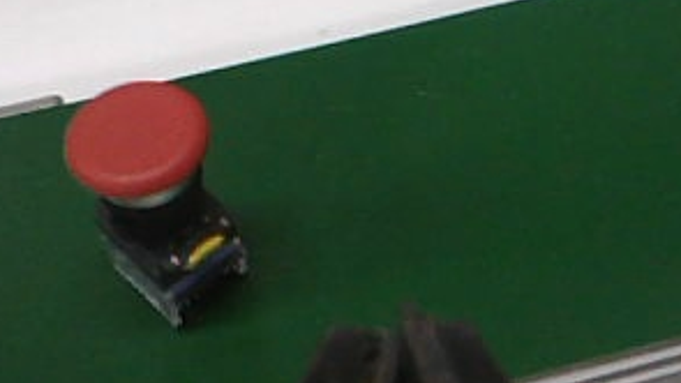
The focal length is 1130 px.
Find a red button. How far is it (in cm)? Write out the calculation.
Position in the image: (137, 144)
Edge pixels: (65, 139), (206, 139)
Apparent span = 206 - 65 = 141 px
Physical span ~ 3.9 cm
Depth = focal length * physical span / apparent span = 1130 * 3.9 / 141 = 31.3 cm
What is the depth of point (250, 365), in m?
0.34
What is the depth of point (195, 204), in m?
0.33
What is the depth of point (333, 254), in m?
0.37
